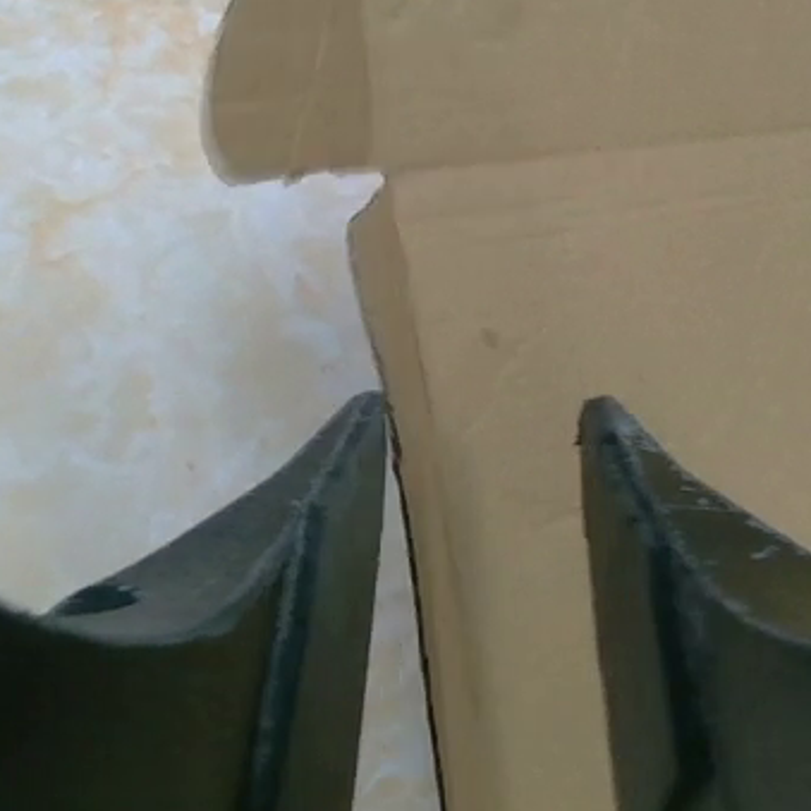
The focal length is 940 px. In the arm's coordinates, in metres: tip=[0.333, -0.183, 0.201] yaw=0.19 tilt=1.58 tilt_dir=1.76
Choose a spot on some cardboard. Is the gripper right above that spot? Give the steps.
Cardboard: at (771, 173)
Going straight down, the gripper lands at: (355, 743)
Gap right in the image: about 0.080 m
Gap up in the image: about 0.104 m
Image right, in the arm's axes = (cos(yaw), sin(yaw)) = (cos(0.19), sin(0.19)) = (0.982, 0.189)
Image up, in the arm's axes = (-sin(yaw), cos(yaw)) = (-0.189, 0.982)
Move = gap right * image right + gap up * image up = 0.080 * (0.982, 0.189) + 0.104 * (-0.189, 0.982) = (0.059, 0.117) m
Target = tip + move = (0.333, -0.183) + (0.059, 0.117) = (0.392, -0.066) m
Distance to move = sqrt(0.059^2 + 0.117^2) = 0.131 m
Lined up (within 0.02 m)? 0.131 >= 0.02, so no
